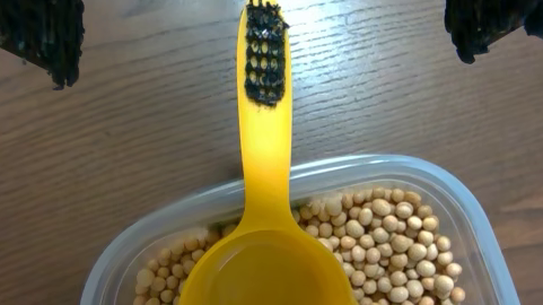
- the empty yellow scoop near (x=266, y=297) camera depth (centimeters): 14.5
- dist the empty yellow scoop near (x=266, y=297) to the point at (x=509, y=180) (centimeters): 16.8
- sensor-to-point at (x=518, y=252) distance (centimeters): 20.8
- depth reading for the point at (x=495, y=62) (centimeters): 23.5
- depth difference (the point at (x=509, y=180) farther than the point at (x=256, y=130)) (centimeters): 7.6
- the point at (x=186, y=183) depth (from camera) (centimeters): 21.6
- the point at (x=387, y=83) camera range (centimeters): 23.1
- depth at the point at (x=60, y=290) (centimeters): 20.3
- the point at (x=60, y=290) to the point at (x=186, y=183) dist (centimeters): 9.1
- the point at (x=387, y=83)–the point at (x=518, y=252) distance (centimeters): 12.6
